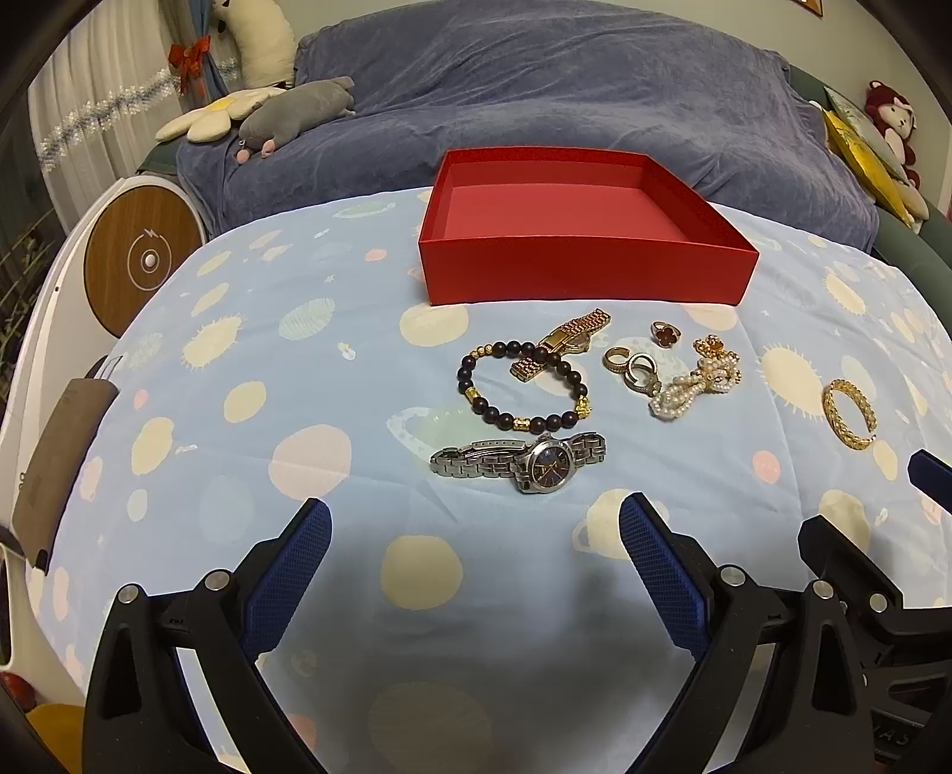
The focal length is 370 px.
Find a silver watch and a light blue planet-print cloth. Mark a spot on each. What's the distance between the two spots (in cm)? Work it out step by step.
Silver watch: at (540, 466), depth ~ 15.4 cm
Light blue planet-print cloth: at (470, 627), depth ~ 12.3 cm
Offset across the image ~ 6.6 cm
Depth offset = 15.4 - 12.3 = 3.1 cm
Total distance = sqrt(offset across the image**2 + depth offset**2) = sqrt(6.6**2 + 3.1**2) = 7.3 cm
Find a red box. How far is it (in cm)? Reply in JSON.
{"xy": [517, 224], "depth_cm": 31.2}
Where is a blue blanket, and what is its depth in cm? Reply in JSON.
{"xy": [742, 146], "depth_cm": 62.3}
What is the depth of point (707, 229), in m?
0.252
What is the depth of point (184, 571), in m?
0.134
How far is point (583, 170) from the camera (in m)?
0.358
